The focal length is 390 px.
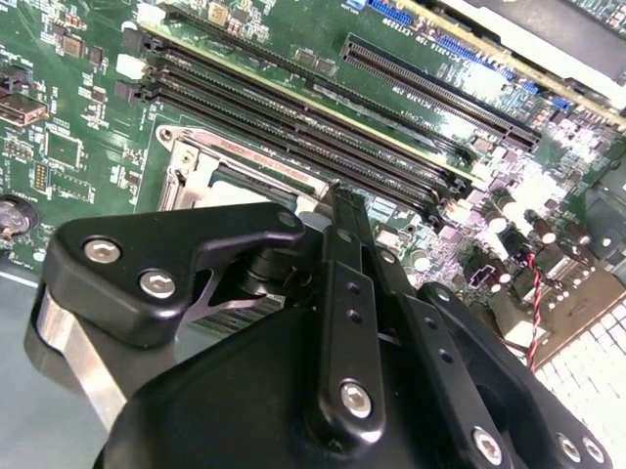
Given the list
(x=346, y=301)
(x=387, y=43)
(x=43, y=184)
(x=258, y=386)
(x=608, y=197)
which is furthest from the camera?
(x=43, y=184)

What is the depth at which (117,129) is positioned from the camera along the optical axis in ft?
0.584

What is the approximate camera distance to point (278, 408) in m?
0.063

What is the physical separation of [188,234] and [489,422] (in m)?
0.072

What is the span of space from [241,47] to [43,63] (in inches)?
3.50

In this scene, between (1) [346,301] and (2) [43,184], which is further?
(2) [43,184]

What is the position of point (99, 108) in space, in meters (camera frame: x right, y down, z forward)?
(-0.096, -0.055, 0.173)

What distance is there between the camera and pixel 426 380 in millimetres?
76

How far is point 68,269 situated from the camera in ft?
0.218

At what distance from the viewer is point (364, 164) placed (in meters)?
0.176

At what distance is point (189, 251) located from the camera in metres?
0.084

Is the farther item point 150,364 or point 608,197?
point 608,197

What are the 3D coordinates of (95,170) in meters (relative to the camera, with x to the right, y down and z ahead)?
(-0.107, -0.030, 0.190)

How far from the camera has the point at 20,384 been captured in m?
0.184

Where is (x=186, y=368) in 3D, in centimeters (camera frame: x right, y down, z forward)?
(-2.1, 2.3, 6.3)

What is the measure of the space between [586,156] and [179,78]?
0.593 feet

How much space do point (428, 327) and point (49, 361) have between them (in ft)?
0.269

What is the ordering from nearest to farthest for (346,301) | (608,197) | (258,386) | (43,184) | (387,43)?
(258,386)
(346,301)
(387,43)
(608,197)
(43,184)

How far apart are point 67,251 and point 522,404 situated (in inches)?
3.97

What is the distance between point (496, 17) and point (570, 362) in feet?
0.544

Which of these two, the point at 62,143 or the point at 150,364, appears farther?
the point at 62,143

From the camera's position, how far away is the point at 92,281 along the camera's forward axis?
66 mm

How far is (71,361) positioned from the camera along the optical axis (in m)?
0.073
